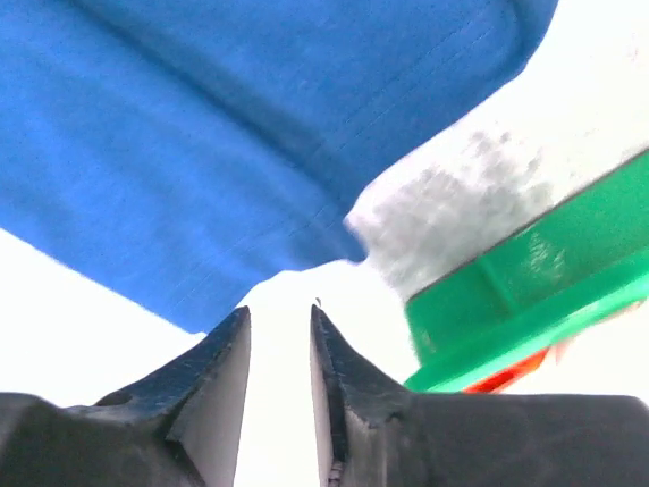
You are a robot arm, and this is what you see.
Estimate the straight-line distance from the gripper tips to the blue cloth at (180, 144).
around 74 millimetres
